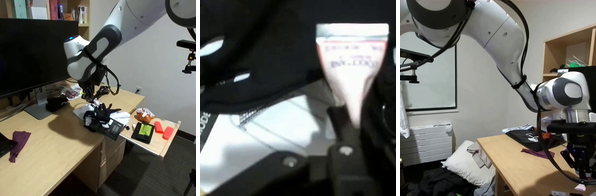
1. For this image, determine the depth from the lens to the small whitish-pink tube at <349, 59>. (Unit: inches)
Relative to the camera, the small whitish-pink tube at <349, 59> sits at a depth of 6.5in.
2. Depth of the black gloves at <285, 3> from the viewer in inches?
The black gloves at <285, 3> appear at a camera distance of 9.5in.
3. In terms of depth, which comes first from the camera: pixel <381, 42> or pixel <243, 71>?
Of pixel <381, 42> and pixel <243, 71>, the lower depth value goes to pixel <381, 42>.
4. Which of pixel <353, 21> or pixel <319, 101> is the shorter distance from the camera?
Of the two, pixel <353, 21> and pixel <319, 101>, the one nearest the camera is pixel <353, 21>.
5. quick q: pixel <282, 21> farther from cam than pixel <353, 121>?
Yes
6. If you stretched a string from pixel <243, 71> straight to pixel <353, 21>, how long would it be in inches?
The segment joining pixel <243, 71> and pixel <353, 21> has a length of 3.9in.
